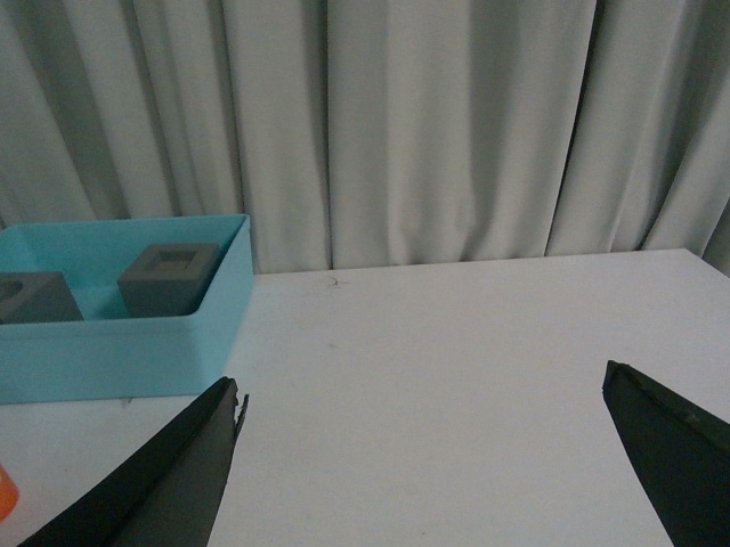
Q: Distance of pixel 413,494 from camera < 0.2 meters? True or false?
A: False.
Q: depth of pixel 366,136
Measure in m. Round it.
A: 0.55
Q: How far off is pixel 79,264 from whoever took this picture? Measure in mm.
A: 610
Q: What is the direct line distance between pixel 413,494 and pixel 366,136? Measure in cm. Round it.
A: 40
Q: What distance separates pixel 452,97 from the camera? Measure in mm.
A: 544
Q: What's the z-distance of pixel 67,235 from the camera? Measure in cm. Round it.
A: 59
